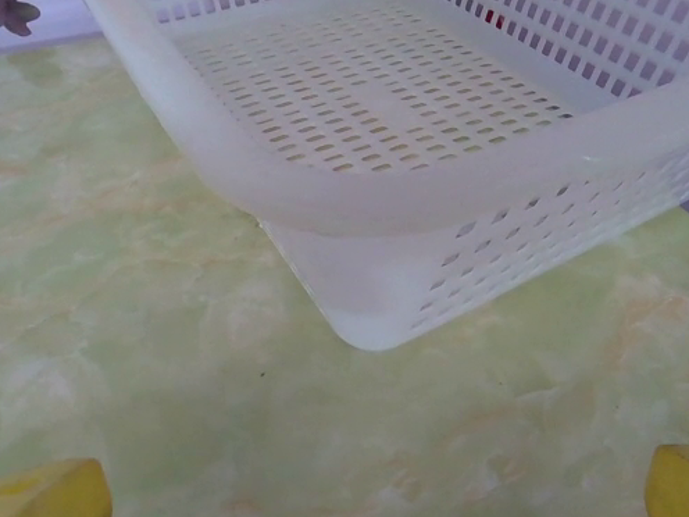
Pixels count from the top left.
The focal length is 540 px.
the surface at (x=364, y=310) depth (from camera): 0.164 metres
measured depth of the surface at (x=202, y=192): 0.261 metres
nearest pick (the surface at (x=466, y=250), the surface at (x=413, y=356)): the surface at (x=466, y=250)
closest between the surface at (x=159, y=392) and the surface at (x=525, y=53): the surface at (x=159, y=392)
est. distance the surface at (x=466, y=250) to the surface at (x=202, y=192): 0.155 metres
